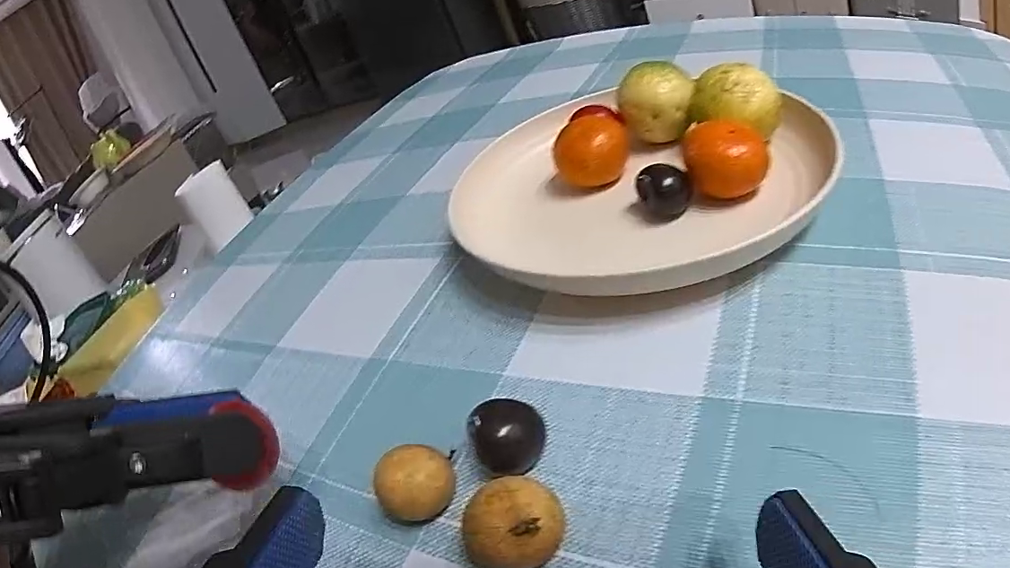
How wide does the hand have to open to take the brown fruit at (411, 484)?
About 0.027 metres.
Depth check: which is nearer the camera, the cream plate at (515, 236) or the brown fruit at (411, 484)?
The brown fruit, by the look of it.
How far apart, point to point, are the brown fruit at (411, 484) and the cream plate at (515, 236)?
Approximately 0.150 metres.
